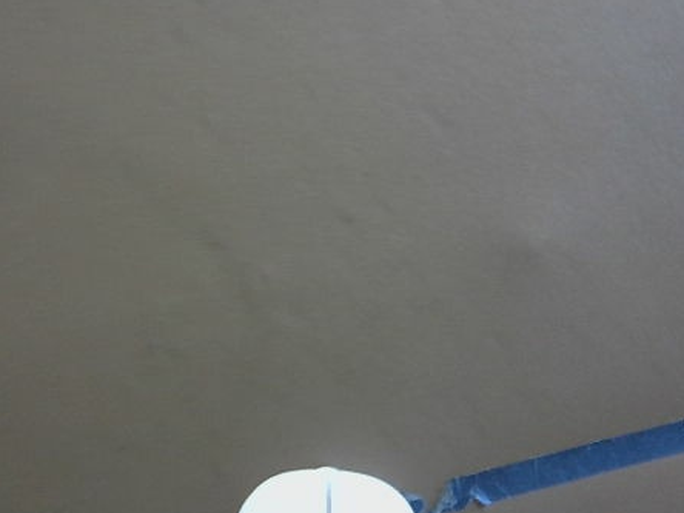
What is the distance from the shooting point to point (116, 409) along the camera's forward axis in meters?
0.18

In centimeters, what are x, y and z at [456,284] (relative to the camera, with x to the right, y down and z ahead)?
(3.0, 0.7, 19.4)

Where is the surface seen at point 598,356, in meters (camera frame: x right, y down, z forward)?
(0.068, 0.027, 0.198)

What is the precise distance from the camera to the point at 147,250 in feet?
0.60

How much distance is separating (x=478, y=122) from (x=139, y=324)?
10.5 centimetres

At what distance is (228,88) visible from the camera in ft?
0.61

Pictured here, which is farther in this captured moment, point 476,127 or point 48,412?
point 476,127

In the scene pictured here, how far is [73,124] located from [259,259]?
6.0 centimetres

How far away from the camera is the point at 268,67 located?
189 millimetres

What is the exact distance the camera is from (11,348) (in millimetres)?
177

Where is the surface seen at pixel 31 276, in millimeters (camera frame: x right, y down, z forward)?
(-80, 5, 178)

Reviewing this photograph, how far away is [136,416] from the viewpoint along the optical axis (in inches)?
7.08

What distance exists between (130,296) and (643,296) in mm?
137

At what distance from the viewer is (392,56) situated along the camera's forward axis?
19.5cm

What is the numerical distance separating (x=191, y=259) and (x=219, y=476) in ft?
0.18

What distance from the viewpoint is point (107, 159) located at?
18.2 cm

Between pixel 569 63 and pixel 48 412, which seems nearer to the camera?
pixel 48 412

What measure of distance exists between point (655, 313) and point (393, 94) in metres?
0.09

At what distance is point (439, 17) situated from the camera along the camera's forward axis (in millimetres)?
198

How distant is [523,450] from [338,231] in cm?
7.6
